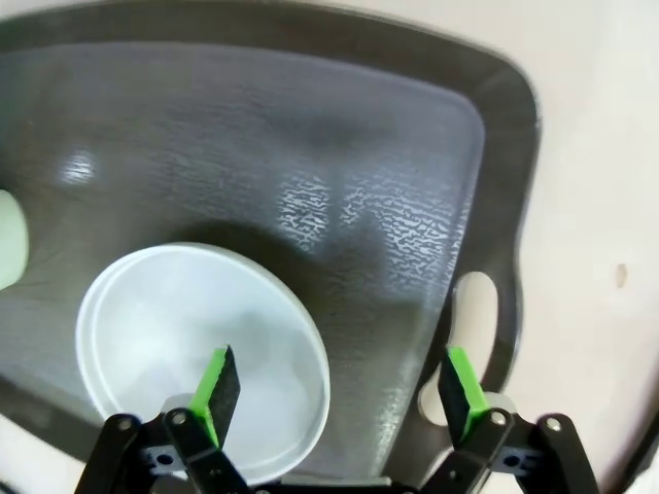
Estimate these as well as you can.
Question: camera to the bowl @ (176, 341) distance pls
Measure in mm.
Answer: about 169 millimeters

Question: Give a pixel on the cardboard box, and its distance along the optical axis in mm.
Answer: cardboard box not visible

